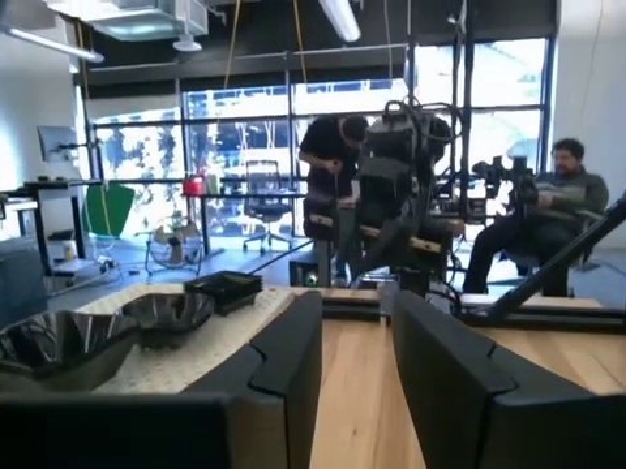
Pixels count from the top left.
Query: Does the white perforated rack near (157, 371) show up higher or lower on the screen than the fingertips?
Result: lower
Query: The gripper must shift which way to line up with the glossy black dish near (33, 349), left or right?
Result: left
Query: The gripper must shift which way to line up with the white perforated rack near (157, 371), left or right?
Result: left
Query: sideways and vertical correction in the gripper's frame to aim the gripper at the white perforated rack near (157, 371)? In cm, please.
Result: left by 13.4 cm / down by 14.7 cm
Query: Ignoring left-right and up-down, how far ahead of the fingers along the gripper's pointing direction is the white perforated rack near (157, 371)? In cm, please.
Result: about 16.7 cm
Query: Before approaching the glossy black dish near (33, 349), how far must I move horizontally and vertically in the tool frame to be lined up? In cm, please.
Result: left by 22.3 cm / down by 12.7 cm
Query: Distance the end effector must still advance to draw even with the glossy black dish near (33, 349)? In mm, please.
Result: about 165 mm
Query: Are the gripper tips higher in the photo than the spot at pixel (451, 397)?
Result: yes
